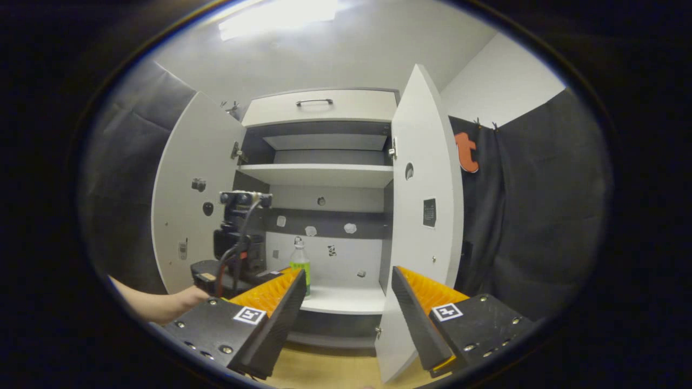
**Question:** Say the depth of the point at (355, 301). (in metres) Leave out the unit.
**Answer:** 0.490

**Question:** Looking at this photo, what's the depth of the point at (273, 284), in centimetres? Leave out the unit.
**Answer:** 11.0

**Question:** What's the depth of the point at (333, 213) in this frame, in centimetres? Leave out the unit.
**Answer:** 70.1

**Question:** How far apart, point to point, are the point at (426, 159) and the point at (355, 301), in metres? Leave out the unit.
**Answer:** 0.532

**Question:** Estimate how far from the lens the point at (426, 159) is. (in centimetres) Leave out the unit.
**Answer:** 23.0

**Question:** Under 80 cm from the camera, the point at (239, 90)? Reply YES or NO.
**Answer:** NO.

